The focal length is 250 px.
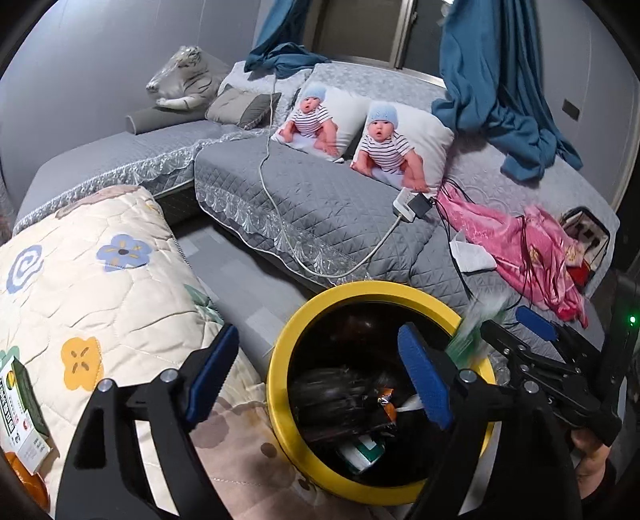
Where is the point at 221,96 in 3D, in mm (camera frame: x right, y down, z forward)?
(-705, -1173, 1368)

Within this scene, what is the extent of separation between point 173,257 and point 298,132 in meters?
0.943

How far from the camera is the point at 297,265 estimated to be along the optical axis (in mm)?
787

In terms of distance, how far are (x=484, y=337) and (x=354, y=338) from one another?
0.196 metres

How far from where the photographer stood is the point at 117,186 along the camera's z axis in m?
0.357

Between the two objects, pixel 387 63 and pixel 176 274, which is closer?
pixel 176 274

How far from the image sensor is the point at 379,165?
0.912 m

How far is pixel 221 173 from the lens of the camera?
0.840m

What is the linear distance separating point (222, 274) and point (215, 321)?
2.522 feet

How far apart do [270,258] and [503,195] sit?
3.341 ft

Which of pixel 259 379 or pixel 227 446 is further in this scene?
pixel 259 379

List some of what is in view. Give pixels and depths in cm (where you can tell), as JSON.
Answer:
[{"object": "small green carton", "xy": [20, 412]}, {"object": "yellow-rimmed black bin", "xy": [376, 292], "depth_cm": 30.9}, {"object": "floral quilted cushion", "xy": [99, 288]}, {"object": "grey sofa", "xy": [320, 207], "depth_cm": 66.9}, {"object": "crumpled black plastic bag", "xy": [335, 396]}, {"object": "white tissue", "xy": [471, 256], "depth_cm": 56.9}]

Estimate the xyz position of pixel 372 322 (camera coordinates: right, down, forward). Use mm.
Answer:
(73, 86, 329)

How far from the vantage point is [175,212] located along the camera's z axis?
103.8cm

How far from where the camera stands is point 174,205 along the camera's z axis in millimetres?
1005

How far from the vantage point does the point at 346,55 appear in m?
1.365

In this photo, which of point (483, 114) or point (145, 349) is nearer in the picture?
point (145, 349)

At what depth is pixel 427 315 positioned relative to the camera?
309 mm
